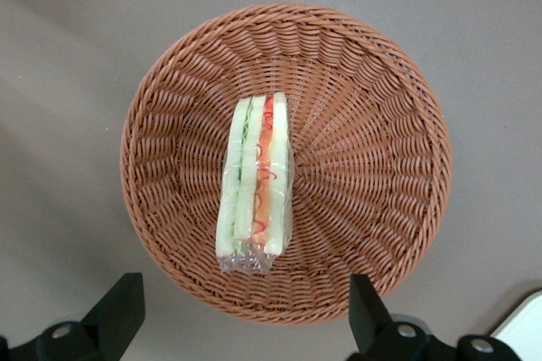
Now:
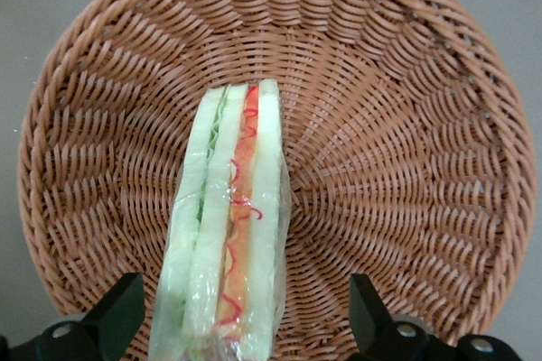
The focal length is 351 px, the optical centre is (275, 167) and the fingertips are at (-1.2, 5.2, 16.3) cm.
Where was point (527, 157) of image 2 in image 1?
[444, 140]
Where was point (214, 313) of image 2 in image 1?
[251, 228]
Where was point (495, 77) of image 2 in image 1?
[423, 90]
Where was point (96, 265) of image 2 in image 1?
[166, 218]
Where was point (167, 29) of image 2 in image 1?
[213, 61]
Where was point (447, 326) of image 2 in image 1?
[400, 253]
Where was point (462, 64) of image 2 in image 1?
[400, 82]
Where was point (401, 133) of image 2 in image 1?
[370, 125]
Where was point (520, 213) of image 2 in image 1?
[442, 176]
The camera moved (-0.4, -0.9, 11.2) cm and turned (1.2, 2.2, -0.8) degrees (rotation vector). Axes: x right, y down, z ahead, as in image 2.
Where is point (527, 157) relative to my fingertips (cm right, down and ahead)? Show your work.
In image 1: (444, 140)
Lens distortion: small
Without the rotation = (444, 140) rotated by (-1.2, -2.2, 0.8) degrees = (428, 150)
Parallax in x = 428 - 527 = -99 px
Pixels from centre = 428 - 275 = 153 px
Depth = (focal length * move right - pixels from centre * move ahead) / parallax = (351 * (-0.4) - 153 * 11.2) / (-99) = (-140.4 - 1713.6) / (-99) = -1854 / (-99) = 18.7 cm
Right of the camera ≈ 13.6 cm
Down from the camera ≈ -0.5 cm
From the fingertips = (right, down, depth) - fingertips = (13.6, -0.5, 18.7) - (-1.2, 5.2, 16.3) = (14.8, -5.7, 2.4) cm
Between the fingers? no
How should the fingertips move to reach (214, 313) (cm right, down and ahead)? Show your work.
In image 1: (251, 228)
Lens distortion: small
Without the rotation = (251, 228) rotated by (-1.2, -2.2, 0.8) degrees = (236, 235)
Parallax in y = 235 - 313 = -78 px
Pixels from centre = 235 - 167 = 68 px
Depth = (focal length * move down - pixels from centre * move ahead) / parallax = (351 * (-0.9) - 68 * 11.2) / (-78) = (-315.9 - 761.6) / (-78) = -1077.5 / (-78) = 13.8 cm
Right of the camera = (x - centre x) * depth / focal length = (214 - 275) * 13.8 / 351 = -2.4 cm
Down from the camera = (y - centre y) * depth / focal length = (313 - 167) * 13.8 / 351 = 5.7 cm
From the fingertips = (right, down, depth) - fingertips = (-2.4, 5.7, 13.8) - (-1.2, 5.2, 16.3) = (-1.2, 0.5, -2.5) cm
Between the fingers? maybe
